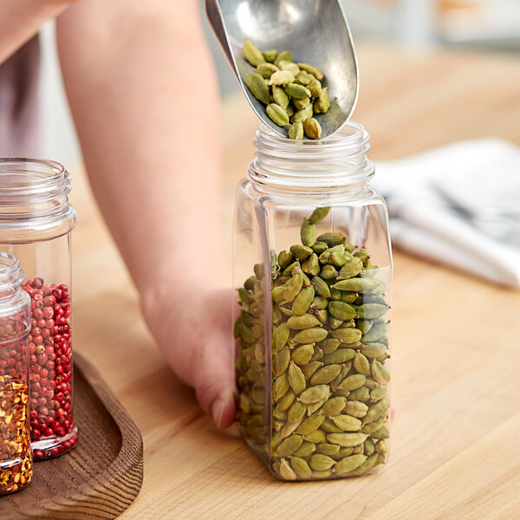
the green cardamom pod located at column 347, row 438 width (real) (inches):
0.2
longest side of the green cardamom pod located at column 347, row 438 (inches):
0.6
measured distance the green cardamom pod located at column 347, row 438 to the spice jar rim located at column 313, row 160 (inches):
4.5
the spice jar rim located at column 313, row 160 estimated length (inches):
1.9
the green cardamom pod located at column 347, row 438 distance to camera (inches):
21.6
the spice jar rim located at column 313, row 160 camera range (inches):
21.4
